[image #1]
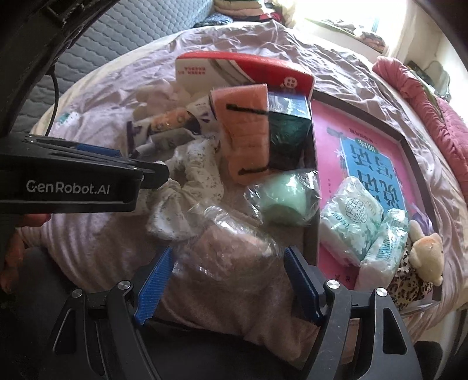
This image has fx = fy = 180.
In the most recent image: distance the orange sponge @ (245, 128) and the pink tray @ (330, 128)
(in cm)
15.9 cm
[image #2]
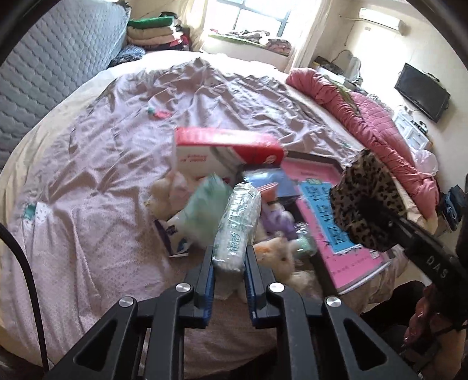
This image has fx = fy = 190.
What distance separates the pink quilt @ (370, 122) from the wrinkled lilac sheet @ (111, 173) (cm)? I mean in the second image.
119.5 cm
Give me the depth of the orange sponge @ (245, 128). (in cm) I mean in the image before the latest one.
14.1 cm
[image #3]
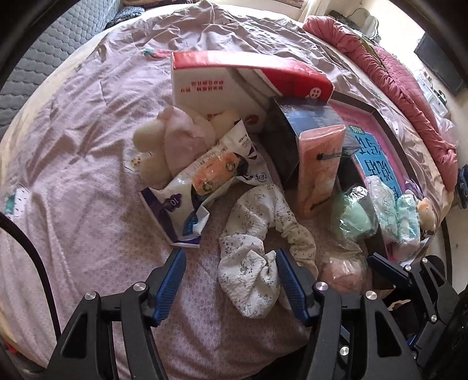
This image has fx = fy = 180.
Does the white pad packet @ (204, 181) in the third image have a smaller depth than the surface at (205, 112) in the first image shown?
yes
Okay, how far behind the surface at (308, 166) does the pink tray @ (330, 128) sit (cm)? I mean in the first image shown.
6.0 cm
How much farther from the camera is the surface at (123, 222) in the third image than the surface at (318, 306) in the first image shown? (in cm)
6.7 cm
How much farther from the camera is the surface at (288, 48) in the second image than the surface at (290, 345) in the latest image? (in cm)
225.9 cm
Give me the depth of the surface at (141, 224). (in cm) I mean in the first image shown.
13.8 cm
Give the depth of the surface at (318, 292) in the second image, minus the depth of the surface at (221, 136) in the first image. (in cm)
6.3 cm
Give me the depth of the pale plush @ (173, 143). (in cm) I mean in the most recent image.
12.1 cm
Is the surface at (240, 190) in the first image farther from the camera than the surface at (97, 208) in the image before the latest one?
no
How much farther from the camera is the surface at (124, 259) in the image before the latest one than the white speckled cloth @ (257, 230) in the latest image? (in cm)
5.2 cm
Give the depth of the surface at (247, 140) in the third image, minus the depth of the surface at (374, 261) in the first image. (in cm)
5.5 cm
